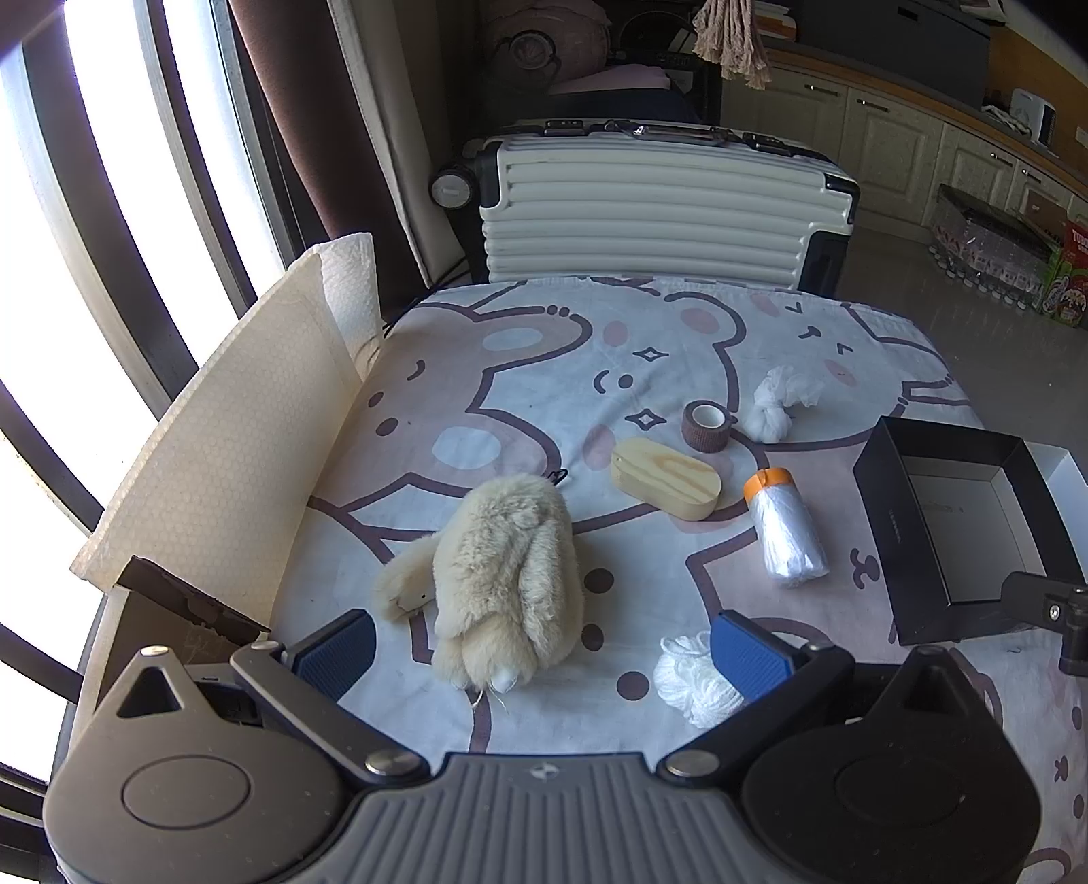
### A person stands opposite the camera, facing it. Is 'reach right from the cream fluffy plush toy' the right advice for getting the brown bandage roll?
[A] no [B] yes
A

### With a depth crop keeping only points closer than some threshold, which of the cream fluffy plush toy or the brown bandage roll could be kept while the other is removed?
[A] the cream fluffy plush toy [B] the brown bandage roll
A

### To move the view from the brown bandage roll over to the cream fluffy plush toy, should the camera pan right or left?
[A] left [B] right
A

